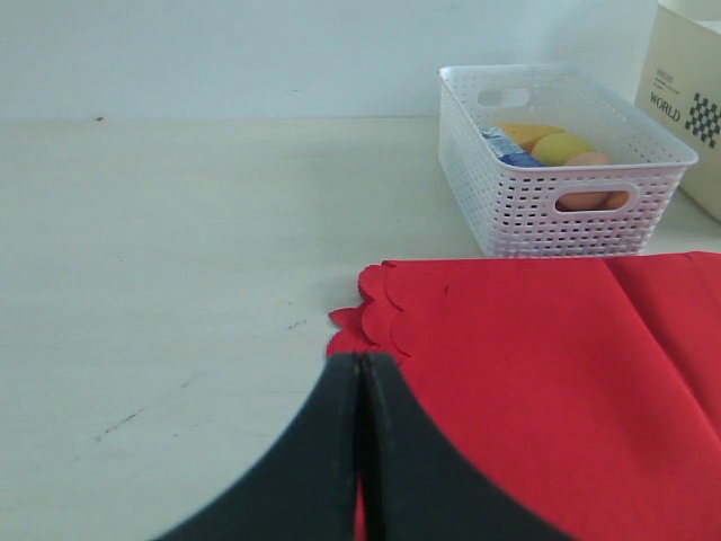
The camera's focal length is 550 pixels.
Q: Depth estimate for the surface at 284,68, please. [millimetres]
A: about 628 millimetres
Q: depth from camera for the surface at 361,212
[millimetres]
A: about 492 millimetres
Q: Range to the surface at 162,165 in millimetres?
A: about 563 millimetres
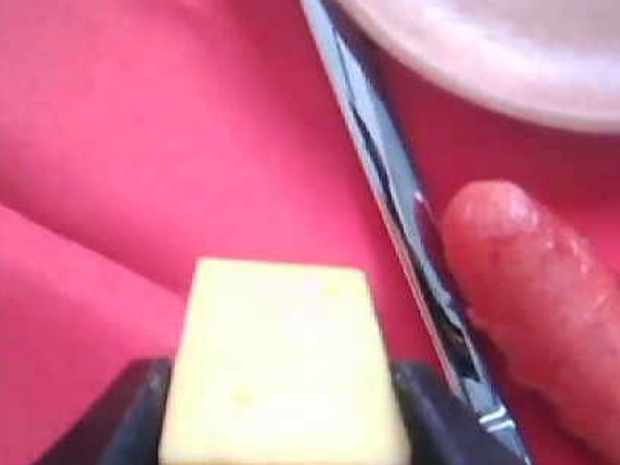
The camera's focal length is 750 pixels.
Q: Depth estimate for the surface at 129,323, please. [millimetres]
A: about 168 millimetres
Q: depth from camera for the surface at 98,445
[millimetres]
A: about 88 millimetres
Q: Range to the surface at 556,290 in millimetres?
A: about 147 millimetres
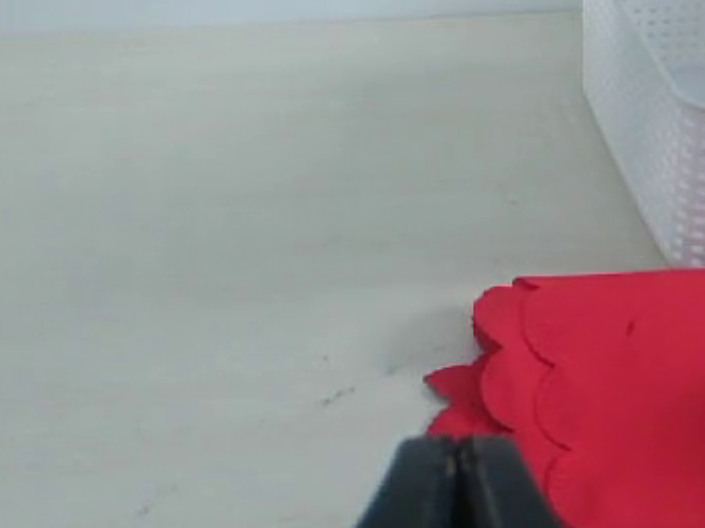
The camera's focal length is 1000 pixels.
Q: Depth estimate for the surface at 628,435, please. [millimetres]
A: about 352 millimetres
Q: depth from camera for the surface at 202,502
[millimetres]
A: about 353 millimetres
Q: Range to the surface at 159,482 in millimetres?
A: about 362 millimetres
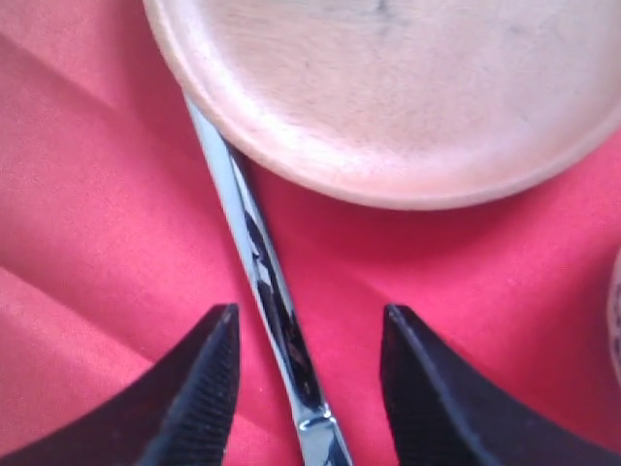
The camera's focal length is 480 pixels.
Q: Depth estimate for the surface at 255,52, please. [millimetres]
A: about 138 millimetres
Q: depth from camera for the surface at 186,414
[millimetres]
A: about 72 millimetres
Q: Range to the surface at 91,416 in millimetres?
A: about 70 millimetres
